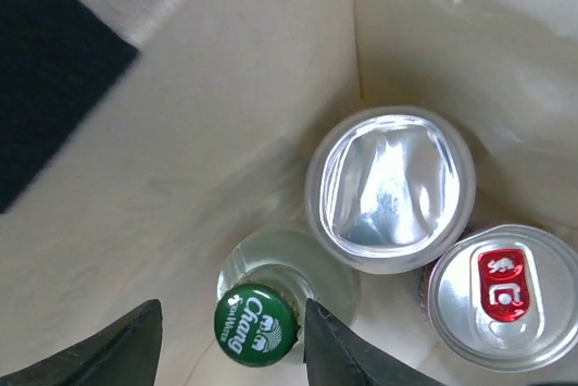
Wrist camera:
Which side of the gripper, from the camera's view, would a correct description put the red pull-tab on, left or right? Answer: Right.
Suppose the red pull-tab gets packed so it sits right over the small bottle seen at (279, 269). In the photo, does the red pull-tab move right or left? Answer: Left.
